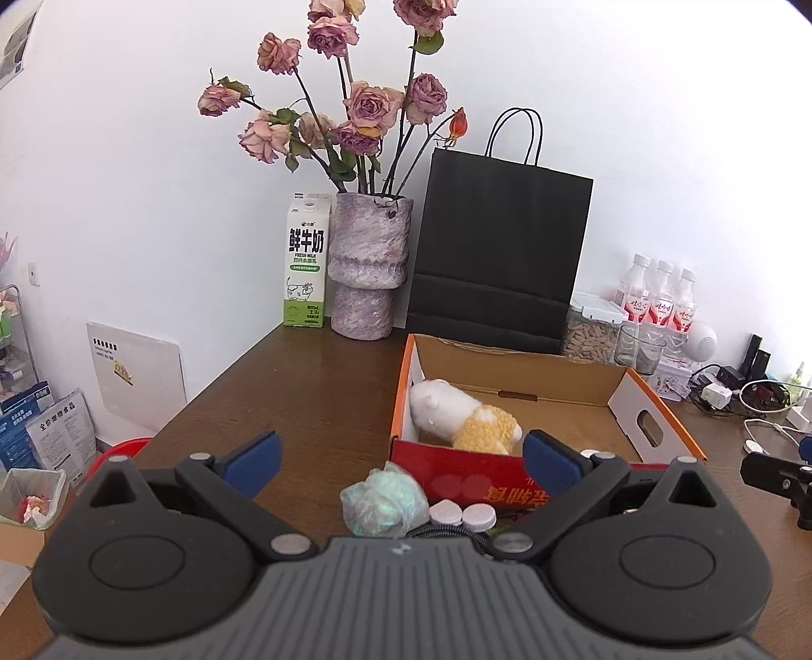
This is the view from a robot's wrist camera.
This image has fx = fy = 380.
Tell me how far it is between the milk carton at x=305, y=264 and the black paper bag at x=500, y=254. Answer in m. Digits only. 0.324
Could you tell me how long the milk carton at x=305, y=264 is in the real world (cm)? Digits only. 23.3
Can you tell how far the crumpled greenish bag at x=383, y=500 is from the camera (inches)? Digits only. 10.1
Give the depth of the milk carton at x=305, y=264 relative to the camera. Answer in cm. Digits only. 62.5
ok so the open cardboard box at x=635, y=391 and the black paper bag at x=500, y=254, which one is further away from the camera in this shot black paper bag
